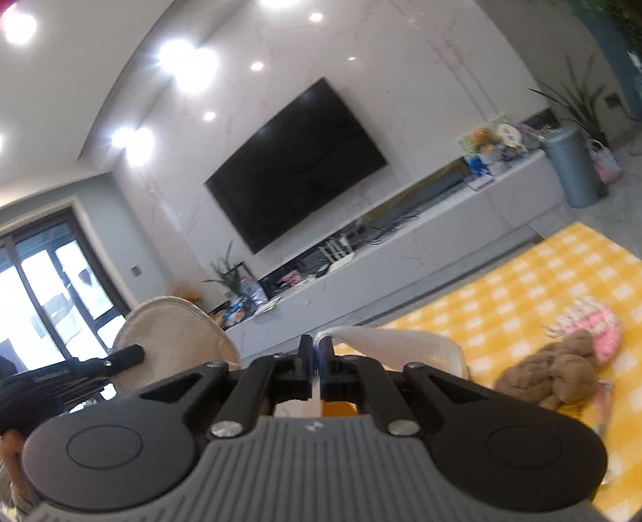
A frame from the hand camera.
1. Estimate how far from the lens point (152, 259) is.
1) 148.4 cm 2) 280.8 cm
2
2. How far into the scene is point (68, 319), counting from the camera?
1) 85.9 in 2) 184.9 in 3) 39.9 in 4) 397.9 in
1
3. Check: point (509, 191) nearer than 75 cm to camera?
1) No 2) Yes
1
